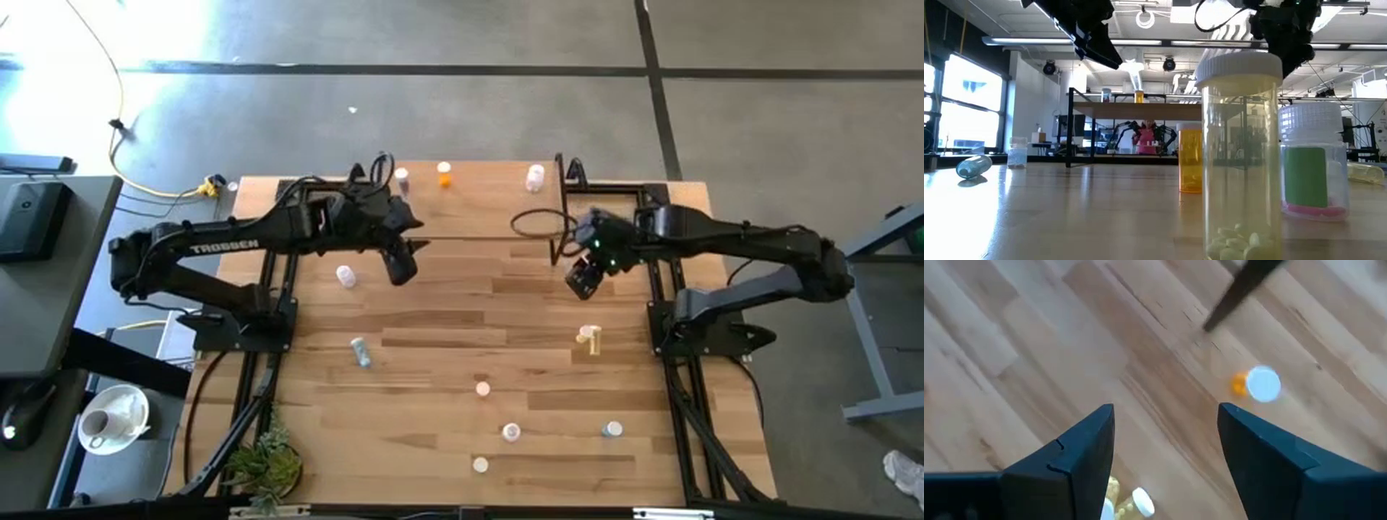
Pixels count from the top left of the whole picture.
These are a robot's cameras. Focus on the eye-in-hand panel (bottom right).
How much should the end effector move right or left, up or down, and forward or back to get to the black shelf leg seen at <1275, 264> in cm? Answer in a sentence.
Travel 4.6 centimetres right, 5.5 centimetres up and 3.1 centimetres forward.
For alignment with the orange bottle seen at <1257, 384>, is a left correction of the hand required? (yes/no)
No
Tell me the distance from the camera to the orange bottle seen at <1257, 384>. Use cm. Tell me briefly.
Around 21.9 centimetres.
